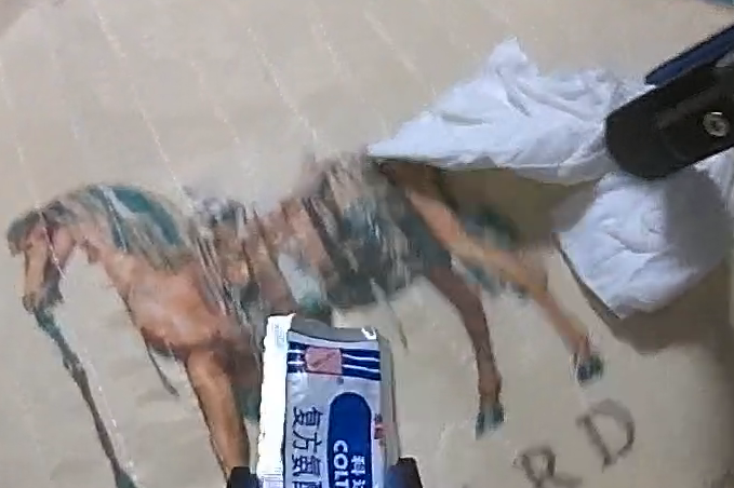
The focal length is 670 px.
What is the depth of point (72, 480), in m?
0.14
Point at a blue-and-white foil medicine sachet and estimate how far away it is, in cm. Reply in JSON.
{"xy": [328, 464], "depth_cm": 12.3}
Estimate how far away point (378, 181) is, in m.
0.17
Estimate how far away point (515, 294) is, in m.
0.15
